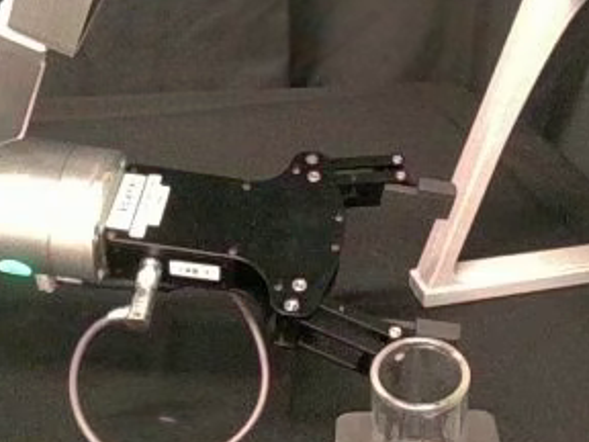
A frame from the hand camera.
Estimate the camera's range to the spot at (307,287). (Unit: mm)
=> ~324 mm.
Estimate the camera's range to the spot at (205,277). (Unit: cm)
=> ~34.1 cm.
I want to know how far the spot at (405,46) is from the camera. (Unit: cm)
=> ~79.8 cm.
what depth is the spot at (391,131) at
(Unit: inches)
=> ~28.2 in.
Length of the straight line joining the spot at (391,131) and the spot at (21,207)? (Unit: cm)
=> ~44.2 cm.
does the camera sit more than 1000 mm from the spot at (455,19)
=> No.
